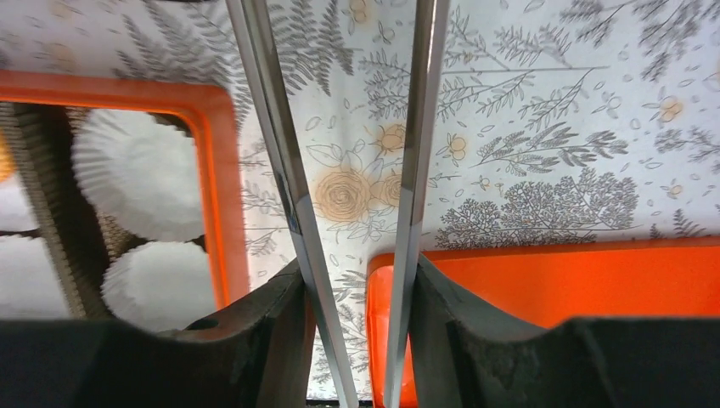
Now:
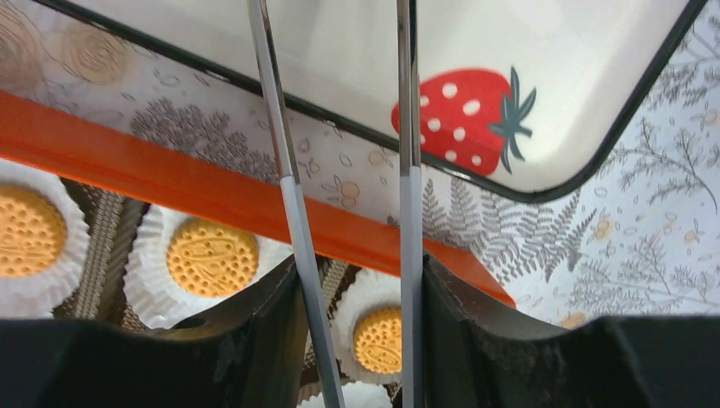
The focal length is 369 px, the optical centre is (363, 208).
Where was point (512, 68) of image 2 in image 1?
out of view
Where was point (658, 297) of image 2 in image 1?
[494, 80]
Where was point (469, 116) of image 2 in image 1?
out of view
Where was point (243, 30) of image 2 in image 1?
out of view
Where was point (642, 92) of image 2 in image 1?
out of view
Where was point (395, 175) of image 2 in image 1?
[90, 21]
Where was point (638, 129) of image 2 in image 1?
out of view
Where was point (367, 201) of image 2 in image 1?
[82, 58]
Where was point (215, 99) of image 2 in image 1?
out of view
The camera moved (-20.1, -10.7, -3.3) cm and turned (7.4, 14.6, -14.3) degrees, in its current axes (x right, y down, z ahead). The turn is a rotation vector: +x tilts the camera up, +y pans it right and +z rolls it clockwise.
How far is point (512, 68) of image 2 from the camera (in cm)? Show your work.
Match in image 1: out of view, so can't triangulate
Depth ≈ 20.1 cm
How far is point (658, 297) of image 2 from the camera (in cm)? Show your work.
Match in image 1: (494, 80)
Lens distortion: small
With the camera's turn undone = (494, 80) rotated by (-7.4, -14.6, 14.3) degrees = (412, 159)
Parallax in x = 412 - 658 = -246 px
Pixels from centre = 412 - 363 = 49 px
Depth = (focal length * move right - pixels from centre * move ahead) / parallax = (369 * (-20.1) - 49 * (-3.3)) / (-246) = (-7416.9 - (-161.7)) / (-246) = -7255.2 / (-246) = 29.5 cm
